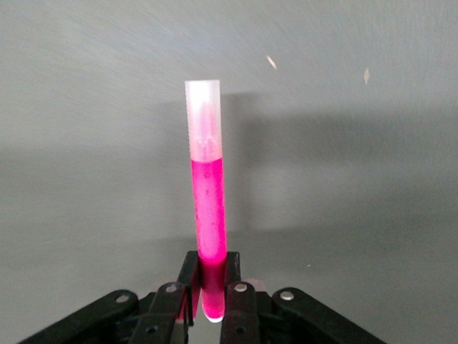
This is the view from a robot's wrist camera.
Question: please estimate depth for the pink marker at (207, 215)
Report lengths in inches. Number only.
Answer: 5.1

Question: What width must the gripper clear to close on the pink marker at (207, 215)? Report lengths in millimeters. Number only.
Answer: 15

